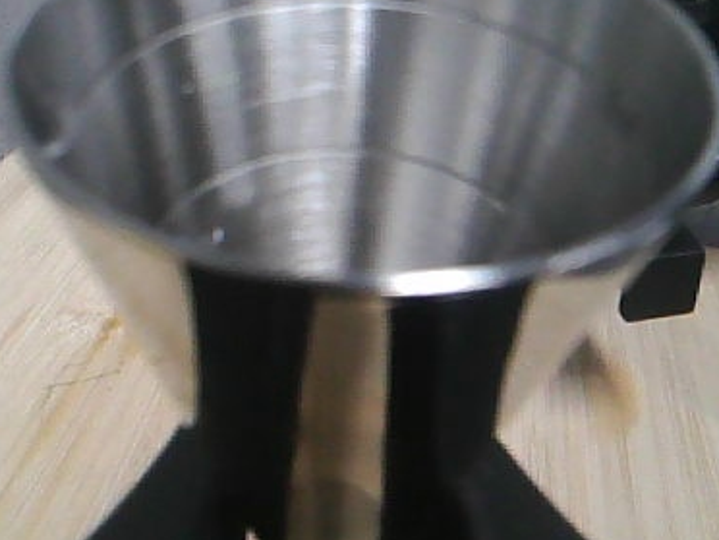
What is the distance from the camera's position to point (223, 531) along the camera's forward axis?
0.09 m

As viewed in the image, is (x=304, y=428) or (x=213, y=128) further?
(x=213, y=128)

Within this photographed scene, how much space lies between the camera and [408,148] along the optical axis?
0.11m

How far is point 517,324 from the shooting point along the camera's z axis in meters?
0.06

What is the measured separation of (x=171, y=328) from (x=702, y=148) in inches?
1.77

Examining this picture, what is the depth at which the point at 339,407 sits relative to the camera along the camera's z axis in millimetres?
68

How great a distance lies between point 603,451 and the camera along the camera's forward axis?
260mm

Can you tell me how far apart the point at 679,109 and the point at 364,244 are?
0.04m

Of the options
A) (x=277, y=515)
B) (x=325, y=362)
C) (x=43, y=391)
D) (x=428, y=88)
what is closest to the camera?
(x=325, y=362)

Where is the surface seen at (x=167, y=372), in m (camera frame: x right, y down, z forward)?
(-0.015, 0.008, 0.077)

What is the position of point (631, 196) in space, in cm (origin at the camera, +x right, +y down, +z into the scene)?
(2.6, -0.7, 9.0)

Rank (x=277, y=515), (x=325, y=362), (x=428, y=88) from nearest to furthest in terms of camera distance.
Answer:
(x=325, y=362) < (x=277, y=515) < (x=428, y=88)

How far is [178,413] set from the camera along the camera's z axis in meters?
0.25

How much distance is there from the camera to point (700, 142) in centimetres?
7.9

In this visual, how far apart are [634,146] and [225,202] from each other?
0.05 metres

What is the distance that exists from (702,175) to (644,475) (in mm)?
193

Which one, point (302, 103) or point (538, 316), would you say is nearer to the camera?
point (538, 316)

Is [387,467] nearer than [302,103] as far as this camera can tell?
Yes

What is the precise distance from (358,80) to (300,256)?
0.02 metres

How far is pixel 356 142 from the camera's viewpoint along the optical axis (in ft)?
0.37

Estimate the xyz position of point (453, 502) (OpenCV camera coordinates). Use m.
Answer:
(0.008, 0.020, 0.086)

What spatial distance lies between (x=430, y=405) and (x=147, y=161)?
0.04 meters

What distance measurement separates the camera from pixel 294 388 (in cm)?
6.6
